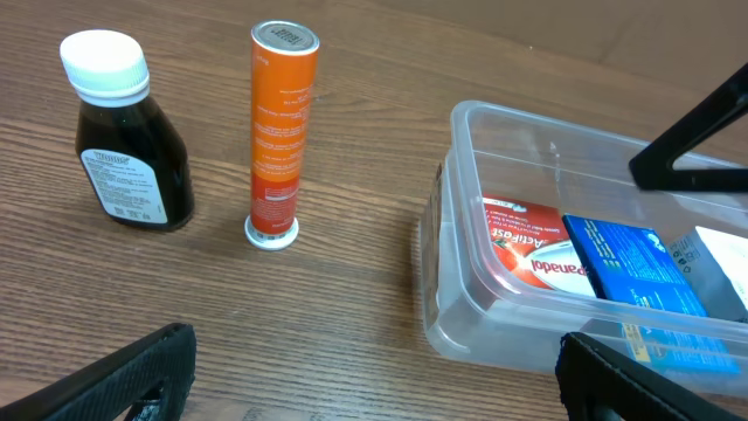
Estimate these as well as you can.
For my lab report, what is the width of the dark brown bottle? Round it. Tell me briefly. roughly 0.05 m
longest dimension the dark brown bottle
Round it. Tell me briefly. Roughly 0.11 m.
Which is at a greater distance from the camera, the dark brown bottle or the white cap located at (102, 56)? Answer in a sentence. The dark brown bottle is further away.
